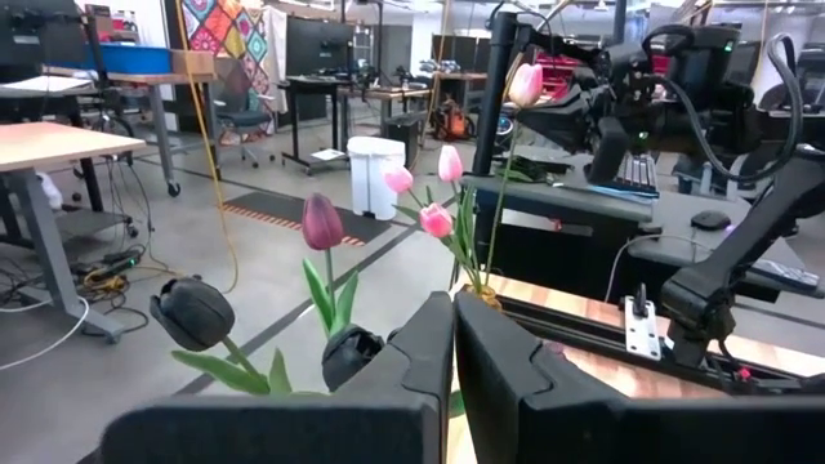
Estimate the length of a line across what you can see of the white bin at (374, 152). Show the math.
Actual span ≈ 64.1 cm
Edges: (366, 213), (377, 138)
Span in the image = √((377 − 366)² + (213 − 138)²) = 76 px
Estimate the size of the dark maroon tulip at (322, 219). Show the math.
Actual span ≈ 4.3 cm
Edges: (322, 196), (322, 249)
Span in the image = 249 − 196 = 53 px
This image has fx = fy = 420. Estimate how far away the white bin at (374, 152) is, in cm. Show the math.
Depth = focal length × actual span / span in the image = 420 × 64.1 / 76 = 354.2 cm
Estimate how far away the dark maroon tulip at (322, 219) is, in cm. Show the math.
Depth = focal length × actual span / span in the image = 420 × 4.3 / 53 = 34.1 cm
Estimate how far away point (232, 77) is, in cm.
488.6
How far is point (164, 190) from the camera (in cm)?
378.6
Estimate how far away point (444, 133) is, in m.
5.890
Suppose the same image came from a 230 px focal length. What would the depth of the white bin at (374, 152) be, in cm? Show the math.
Depth = focal length × actual span / span in the image = 230 × 64.1 / 76 = 194.0 cm
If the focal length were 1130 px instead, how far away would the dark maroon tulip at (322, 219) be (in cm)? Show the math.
Depth = focal length × actual span / span in the image = 1130 × 4.3 / 53 = 91.7 cm
